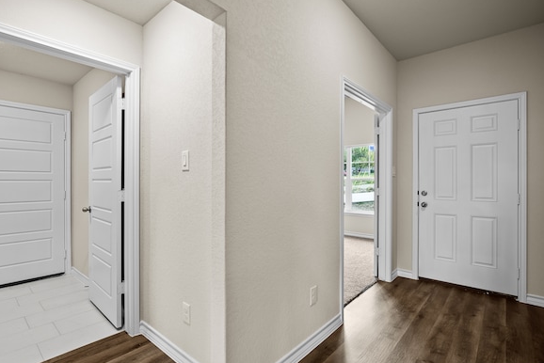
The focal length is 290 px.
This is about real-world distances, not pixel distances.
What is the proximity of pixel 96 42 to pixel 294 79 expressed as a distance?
4.94 feet

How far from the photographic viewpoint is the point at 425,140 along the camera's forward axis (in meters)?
3.54

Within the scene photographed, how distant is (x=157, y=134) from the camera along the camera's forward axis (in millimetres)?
2233

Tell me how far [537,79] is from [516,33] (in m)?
0.52

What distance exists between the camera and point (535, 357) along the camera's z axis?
203cm

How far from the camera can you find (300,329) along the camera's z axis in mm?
1993

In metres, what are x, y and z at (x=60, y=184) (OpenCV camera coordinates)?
(-2.86, 0.04, 3.86)

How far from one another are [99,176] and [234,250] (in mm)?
1874

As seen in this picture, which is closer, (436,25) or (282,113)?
(282,113)

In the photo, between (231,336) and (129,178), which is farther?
(129,178)

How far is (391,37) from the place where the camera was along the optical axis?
3.13m

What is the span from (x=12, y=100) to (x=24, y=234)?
1671mm

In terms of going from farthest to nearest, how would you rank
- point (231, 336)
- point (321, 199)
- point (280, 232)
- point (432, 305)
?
point (432, 305)
point (321, 199)
point (280, 232)
point (231, 336)

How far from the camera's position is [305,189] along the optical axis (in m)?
2.05

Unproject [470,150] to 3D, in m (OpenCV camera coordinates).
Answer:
(2.15, -0.33, 3.28)

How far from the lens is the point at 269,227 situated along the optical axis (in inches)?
68.6

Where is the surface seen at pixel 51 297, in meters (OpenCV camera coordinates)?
(-2.36, 1.24, 3.04)

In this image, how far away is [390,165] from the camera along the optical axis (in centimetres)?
349

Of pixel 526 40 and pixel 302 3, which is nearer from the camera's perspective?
pixel 302 3

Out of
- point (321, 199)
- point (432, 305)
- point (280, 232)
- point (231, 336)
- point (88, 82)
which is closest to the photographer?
point (231, 336)

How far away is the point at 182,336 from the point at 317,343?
96 centimetres

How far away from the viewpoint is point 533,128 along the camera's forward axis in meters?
2.95

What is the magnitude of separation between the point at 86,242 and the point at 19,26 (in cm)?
256
